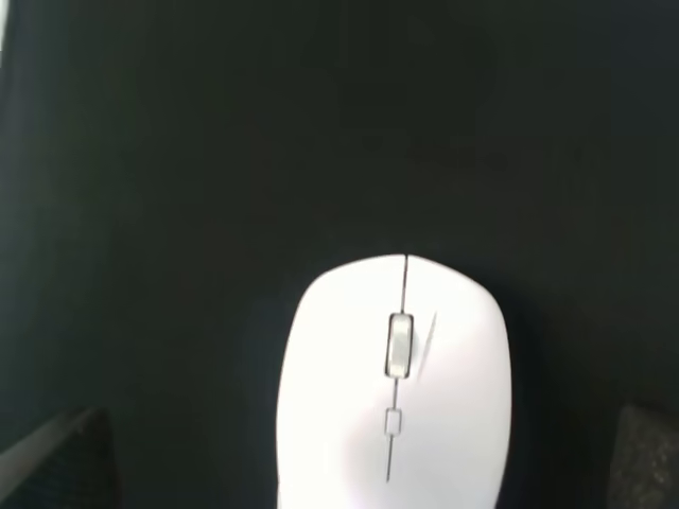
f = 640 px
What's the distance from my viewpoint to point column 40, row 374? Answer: approximately 19.9 centimeters
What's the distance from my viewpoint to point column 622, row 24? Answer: approximately 18.2 centimeters
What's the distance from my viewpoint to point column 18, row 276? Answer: approximately 19.6 centimeters
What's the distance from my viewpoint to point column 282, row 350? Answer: approximately 19.5 centimeters
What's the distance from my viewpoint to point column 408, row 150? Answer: approximately 18.8 centimeters
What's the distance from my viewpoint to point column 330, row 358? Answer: approximately 16.3 centimeters
